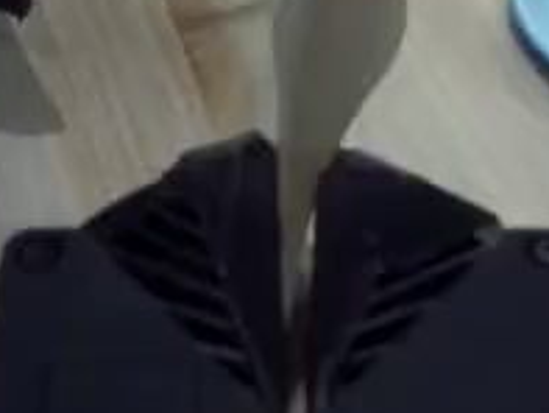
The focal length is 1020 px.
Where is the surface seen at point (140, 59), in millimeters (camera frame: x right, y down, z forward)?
(-44, -48, 333)

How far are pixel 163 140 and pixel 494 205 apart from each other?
104mm

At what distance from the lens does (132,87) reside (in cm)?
32.7

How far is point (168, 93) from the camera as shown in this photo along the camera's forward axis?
12.88 inches

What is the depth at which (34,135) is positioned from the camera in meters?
0.315

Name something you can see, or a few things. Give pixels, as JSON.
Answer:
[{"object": "wooden spoon", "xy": [335, 34]}]

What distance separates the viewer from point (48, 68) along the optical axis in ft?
1.078

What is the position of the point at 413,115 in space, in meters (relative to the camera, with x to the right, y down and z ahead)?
(0.045, -0.030, 0.330)

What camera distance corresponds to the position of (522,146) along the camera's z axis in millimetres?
327

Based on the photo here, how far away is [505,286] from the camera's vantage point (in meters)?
0.139

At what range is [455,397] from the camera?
0.121 metres

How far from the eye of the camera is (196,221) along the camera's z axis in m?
0.160
